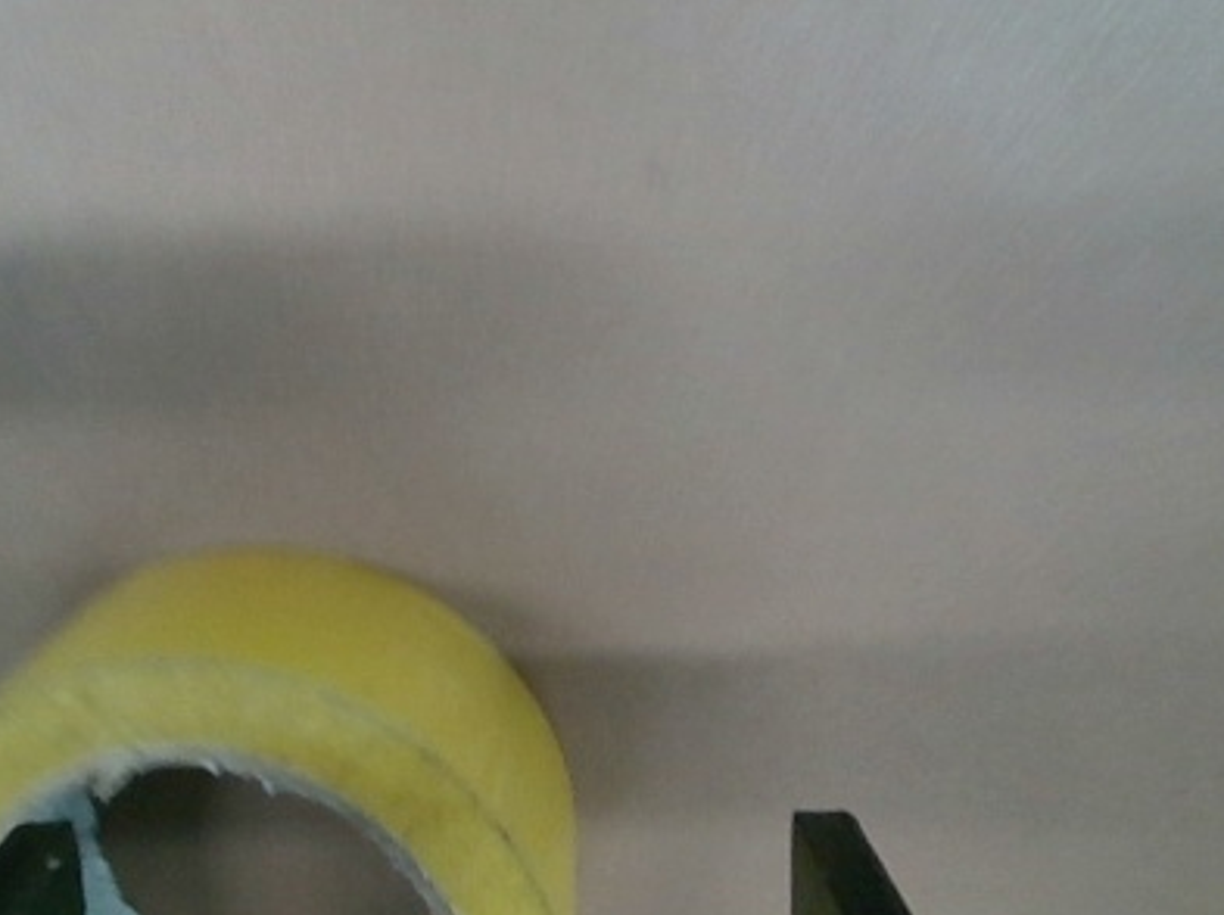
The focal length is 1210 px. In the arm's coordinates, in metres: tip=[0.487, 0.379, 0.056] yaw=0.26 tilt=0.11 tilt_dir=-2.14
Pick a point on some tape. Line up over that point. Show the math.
Tape: at (300, 673)
Where the gripper would land: (440, 833)
Offset right in the picture: about -0.019 m
Offset up in the picture: about 0.022 m
Picture right, in the arm's axes = (cos(yaw), sin(yaw)) = (cos(0.26), sin(0.26)) = (0.966, 0.257)
Picture up, in the arm's axes = (-sin(yaw), cos(yaw)) = (-0.257, 0.966)
Move = offset right * picture right + offset up * picture up = -0.019 * (0.966, 0.257) + 0.022 * (-0.257, 0.966) = (-0.024, 0.016) m
New position = tip + move = (0.487, 0.379) + (-0.024, 0.016) = (0.463, 0.395) m
Distance to move = sqrt((-0.024)^2 + 0.016^2) = 0.029 m
Already lined up (within 0.02 m)? 0.029 >= 0.02, so no
